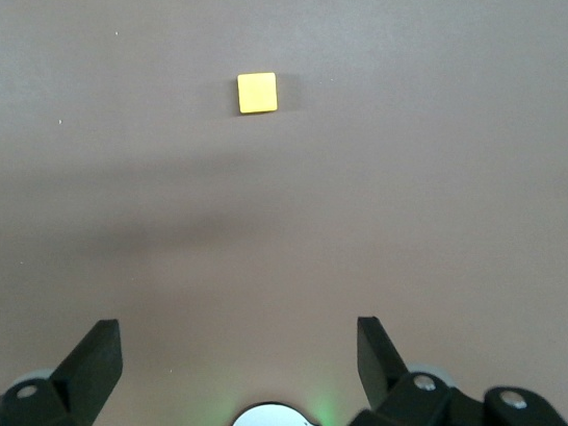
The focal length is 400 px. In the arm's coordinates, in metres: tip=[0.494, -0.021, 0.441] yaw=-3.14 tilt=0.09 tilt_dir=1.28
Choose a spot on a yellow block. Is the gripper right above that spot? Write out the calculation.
Yellow block: pixel (257, 88)
Where the gripper would land: (263, 157)
Offset right in the picture ~ -0.006 m
Offset up in the picture ~ 0.101 m
Picture right, in the arm's axes = (cos(yaw), sin(yaw)) = (cos(-3.14), sin(-3.14)) = (-1.000, -0.002)
Picture up, in the arm's axes = (-sin(yaw), cos(yaw)) = (0.002, -1.000)
Move = offset right * picture right + offset up * picture up = -0.006 * (-1.000, -0.002) + 0.101 * (0.002, -1.000) = (0.006, -0.101) m
New position = tip + move = (0.494, -0.021) + (0.006, -0.101) = (0.500, -0.122) m
Length of the move = sqrt(0.006**2 + (-0.101)**2) = 0.101 m
Lined up (within 0.02 m)? 0.101 >= 0.02, so no
